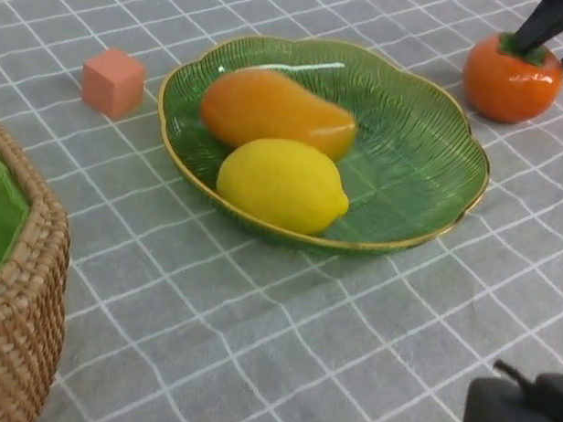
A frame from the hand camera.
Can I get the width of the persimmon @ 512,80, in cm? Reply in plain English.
The persimmon @ 512,80 has a width of 8.0 cm.
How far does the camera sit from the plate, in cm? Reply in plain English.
The picture puts the plate at a depth of 65.4 cm.
